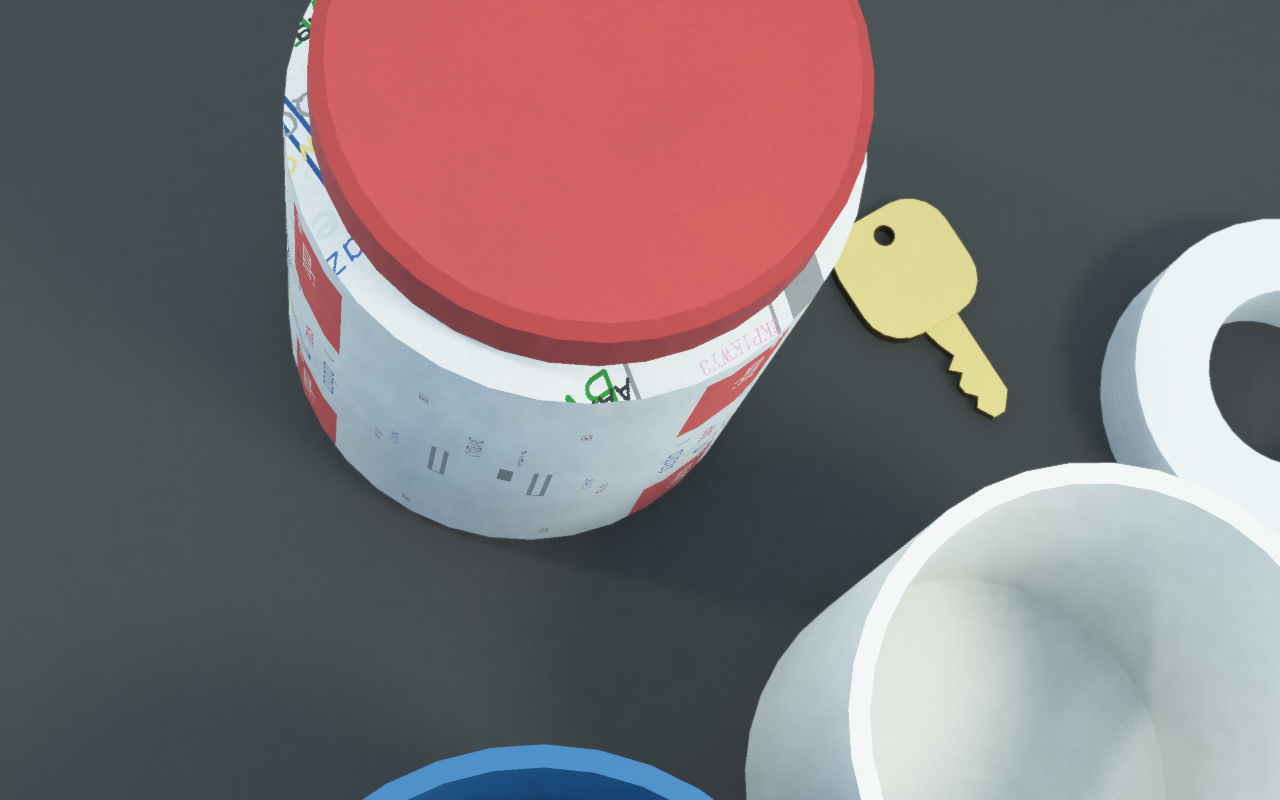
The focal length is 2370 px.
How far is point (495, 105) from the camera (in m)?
0.30
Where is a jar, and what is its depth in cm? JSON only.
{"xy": [559, 236], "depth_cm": 29.7}
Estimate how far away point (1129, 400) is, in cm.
41.3
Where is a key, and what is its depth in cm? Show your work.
Position in the image: (918, 291)
Endpoints: (867, 216), (997, 415)
Span in pixels = √((997 - 867)² + (415 - 216)²) = 238 px
True span ≈ 4.3 cm
Distance = focal length · true span / span in pixels = 2370 · 4.3 / 238 = 42.8 cm
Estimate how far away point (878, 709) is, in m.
0.40
